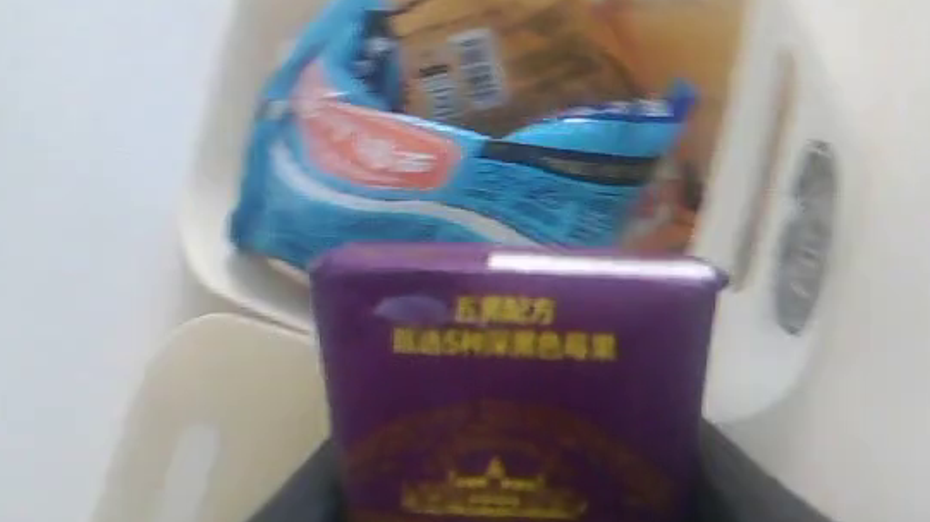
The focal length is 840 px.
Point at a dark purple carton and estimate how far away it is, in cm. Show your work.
Position in the image: (511, 457)
Edge pixels: (344, 504), (686, 504)
Span in the image = 686 - 344 = 342 px
Physical span ≈ 4.0 cm
Distance from the camera = focal length × physical span / span in the image = 840 × 4.0 / 342 = 9.8 cm
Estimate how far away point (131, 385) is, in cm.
38.1
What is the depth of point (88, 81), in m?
0.35
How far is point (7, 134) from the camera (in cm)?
32.6
